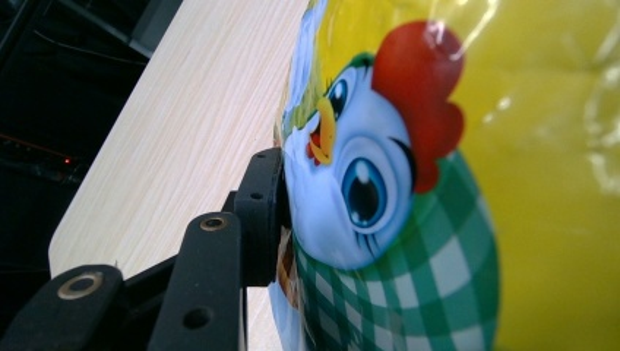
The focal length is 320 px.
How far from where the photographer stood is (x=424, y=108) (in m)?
0.046

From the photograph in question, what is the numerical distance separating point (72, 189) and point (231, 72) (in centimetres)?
154.6

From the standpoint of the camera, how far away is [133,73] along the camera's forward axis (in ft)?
5.191

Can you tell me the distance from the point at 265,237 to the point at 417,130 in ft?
0.158

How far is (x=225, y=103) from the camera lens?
287 millimetres

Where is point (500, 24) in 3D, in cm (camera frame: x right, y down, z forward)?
(2.4, -1.9, 3.9)

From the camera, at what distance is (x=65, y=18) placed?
50.65 inches

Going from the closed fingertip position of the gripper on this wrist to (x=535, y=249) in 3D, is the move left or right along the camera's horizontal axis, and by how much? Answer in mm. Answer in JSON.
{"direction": "right", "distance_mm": 17}

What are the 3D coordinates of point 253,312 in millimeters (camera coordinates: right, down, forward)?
(-33, 83, 190)

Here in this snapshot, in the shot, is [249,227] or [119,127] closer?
[249,227]

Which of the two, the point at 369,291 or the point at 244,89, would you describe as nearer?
the point at 369,291

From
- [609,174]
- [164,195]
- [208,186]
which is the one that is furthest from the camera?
[164,195]

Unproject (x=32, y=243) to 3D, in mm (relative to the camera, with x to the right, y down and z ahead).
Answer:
(-1085, 270, 1237)

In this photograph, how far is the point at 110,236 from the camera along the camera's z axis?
1.113 feet

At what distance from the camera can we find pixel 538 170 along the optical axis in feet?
0.125

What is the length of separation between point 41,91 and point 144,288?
5.813 feet

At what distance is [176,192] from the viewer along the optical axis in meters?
0.288

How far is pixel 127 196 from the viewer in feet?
1.135

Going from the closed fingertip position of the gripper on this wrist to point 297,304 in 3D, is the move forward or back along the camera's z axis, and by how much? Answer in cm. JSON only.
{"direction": "back", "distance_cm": 3.0}

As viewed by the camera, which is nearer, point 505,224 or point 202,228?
point 505,224

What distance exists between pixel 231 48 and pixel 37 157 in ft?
5.554

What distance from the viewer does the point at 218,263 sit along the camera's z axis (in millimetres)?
61

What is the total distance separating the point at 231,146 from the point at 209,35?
17.5 cm

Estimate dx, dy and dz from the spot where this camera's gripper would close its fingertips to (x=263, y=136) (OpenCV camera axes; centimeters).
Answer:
(-4.4, -3.5, 12.7)

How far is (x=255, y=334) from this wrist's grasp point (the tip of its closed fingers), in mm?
120

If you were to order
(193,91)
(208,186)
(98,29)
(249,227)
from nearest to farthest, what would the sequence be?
(249,227) < (208,186) < (193,91) < (98,29)

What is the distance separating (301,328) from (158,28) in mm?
1559
